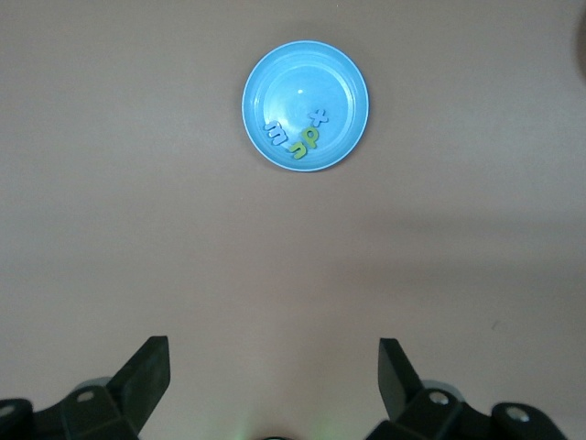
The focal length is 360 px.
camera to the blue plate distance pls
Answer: 57.2 centimeters
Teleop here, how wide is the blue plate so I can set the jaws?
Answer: 20.2 centimeters
